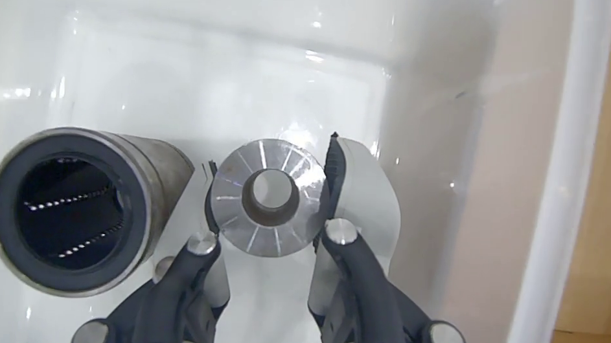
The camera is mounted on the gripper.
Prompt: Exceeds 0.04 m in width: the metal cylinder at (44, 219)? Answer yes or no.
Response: Yes

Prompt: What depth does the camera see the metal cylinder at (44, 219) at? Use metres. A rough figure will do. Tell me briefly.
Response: Approximately 0.10 m.

